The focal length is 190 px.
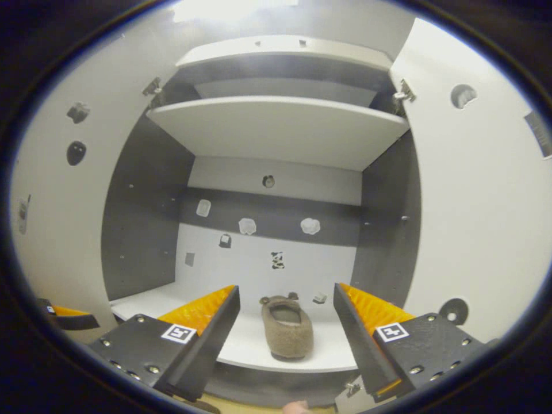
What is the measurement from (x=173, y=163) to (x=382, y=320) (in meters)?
0.51

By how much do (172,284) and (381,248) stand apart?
0.55 m

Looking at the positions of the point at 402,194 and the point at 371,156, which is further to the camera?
the point at 371,156

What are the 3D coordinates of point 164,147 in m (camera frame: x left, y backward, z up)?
(0.264, -0.352, 0.159)

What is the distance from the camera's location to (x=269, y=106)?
25.7cm

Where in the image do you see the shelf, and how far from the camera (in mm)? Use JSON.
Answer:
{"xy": [245, 348], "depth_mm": 214}

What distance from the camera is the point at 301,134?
1.103 feet

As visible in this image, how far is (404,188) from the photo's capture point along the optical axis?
0.23 m

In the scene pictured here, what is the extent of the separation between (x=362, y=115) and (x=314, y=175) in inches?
9.75

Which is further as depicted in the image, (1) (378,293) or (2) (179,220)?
(2) (179,220)

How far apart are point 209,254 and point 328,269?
31.4 cm

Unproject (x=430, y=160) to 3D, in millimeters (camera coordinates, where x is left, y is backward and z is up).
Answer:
(-183, -154, 66)

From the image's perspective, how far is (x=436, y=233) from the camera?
136 millimetres

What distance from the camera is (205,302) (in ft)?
0.35

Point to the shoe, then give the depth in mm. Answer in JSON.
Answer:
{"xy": [287, 326], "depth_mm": 202}

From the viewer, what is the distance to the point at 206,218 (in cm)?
47.3

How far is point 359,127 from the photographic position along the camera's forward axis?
0.882ft

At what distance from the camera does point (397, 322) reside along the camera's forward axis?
6.6 cm

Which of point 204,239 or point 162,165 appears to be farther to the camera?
point 204,239
